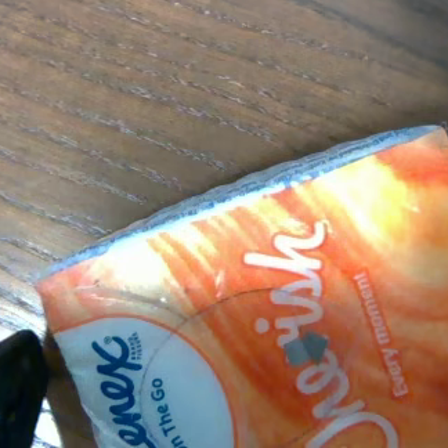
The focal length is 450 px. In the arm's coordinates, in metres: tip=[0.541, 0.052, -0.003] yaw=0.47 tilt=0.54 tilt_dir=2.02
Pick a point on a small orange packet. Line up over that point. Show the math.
Small orange packet: at (284, 317)
Where the gripper would land: (253, 361)
Offset right in the picture: about 0.005 m
Offset up in the picture: about 0.013 m
Picture right, in the arm's axes = (cos(yaw), sin(yaw)) = (cos(0.47), sin(0.47)) = (0.892, 0.453)
Picture up, in the arm's axes = (-sin(yaw), cos(yaw)) = (-0.453, 0.892)
Move = offset right * picture right + offset up * picture up = 0.005 * (0.892, 0.453) + 0.013 * (-0.453, 0.892) = (-0.001, 0.014) m
Goal = tip + move = (0.541, 0.052) + (-0.001, 0.014) = (0.540, 0.066) m
Length of the move = sqrt((-0.001)^2 + 0.014^2) = 0.014 m
Lined up already (within 0.02 m)? 0.014 < 0.02, so yes
